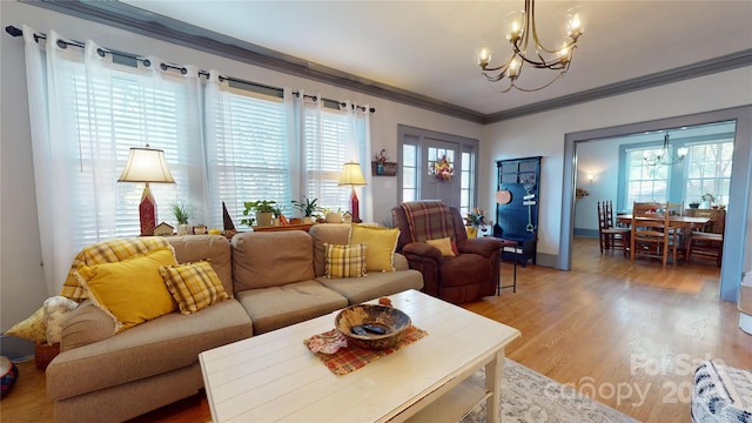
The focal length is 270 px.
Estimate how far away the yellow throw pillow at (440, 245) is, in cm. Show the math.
Endpoints: (426, 243), (453, 243)
Actual size ≈ 30.7 cm
Apparent size = 453 - 426 = 27 px
Distance from the camera = focal length * actual size / apparent size = 270 * 30.7 / 27 = 307.0 cm
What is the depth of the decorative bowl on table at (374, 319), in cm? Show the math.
Endpoints: (335, 316), (408, 330)
Actual size ≈ 36.6 cm
Apparent size = sqrt((408 - 335)^2 + (330 - 316)^2) = 74 px
Distance from the camera = focal length * actual size / apparent size = 270 * 36.6 / 74 = 133.5 cm
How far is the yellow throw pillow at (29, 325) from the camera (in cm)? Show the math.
Endpoints: (3, 334), (46, 334)
Actual size ≈ 27.3 cm
Apparent size = 46 - 3 = 43 px
Distance from the camera = focal length * actual size / apparent size = 270 * 27.3 / 43 = 171.4 cm
